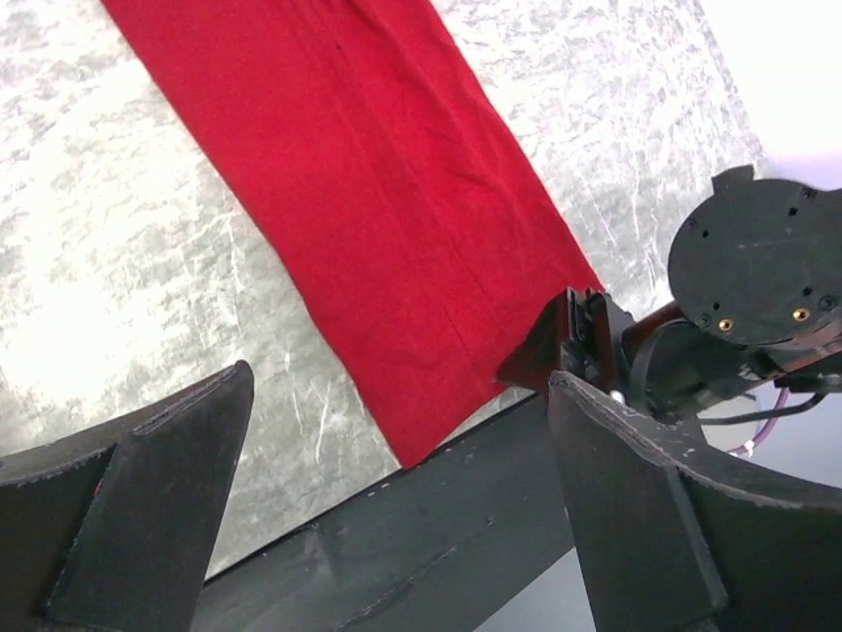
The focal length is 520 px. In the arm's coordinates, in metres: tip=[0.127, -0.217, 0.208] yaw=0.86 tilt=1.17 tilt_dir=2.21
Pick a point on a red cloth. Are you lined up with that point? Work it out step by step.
Red cloth: at (344, 117)
Spot straight below the gripper: (265, 411)
Gap right in the image ~ 0.036 m
Gap up in the image ~ 0.211 m
Image right, in the arm's axes = (cos(yaw), sin(yaw)) = (cos(0.86), sin(0.86)) = (0.652, 0.758)
Image up, in the arm's axes = (-sin(yaw), cos(yaw)) = (-0.758, 0.652)
Move = gap right * image right + gap up * image up = 0.036 * (0.652, 0.758) + 0.211 * (-0.758, 0.652) = (-0.136, 0.165) m
New position = tip + move = (0.127, -0.217) + (-0.136, 0.165) = (-0.009, -0.052) m
Length of the move = sqrt((-0.136)**2 + 0.165**2) = 0.214 m
Lined up (within 0.02 m)? 0.214 >= 0.02, so no
